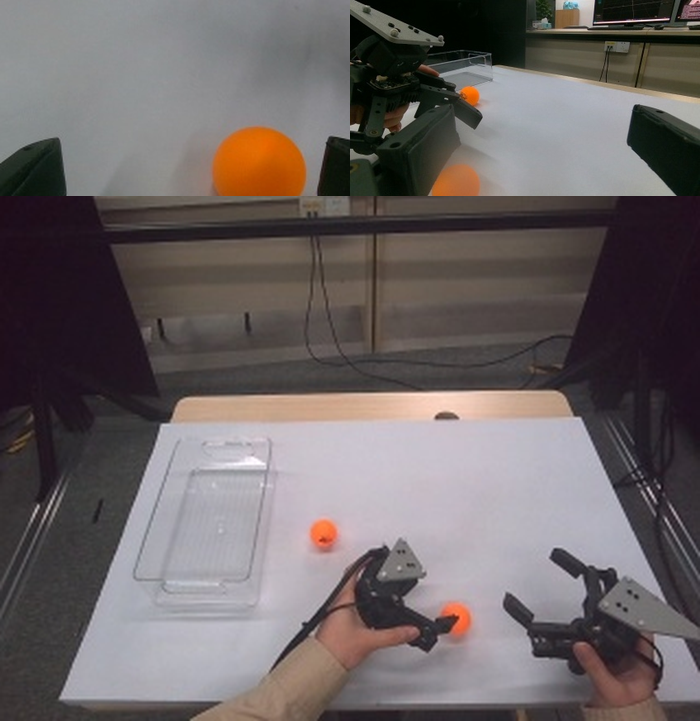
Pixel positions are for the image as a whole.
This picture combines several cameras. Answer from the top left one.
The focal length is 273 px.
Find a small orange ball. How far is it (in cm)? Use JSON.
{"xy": [259, 171], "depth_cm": 10.8}
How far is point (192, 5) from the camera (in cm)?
25.2
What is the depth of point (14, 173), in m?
0.07
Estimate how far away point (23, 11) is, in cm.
21.3
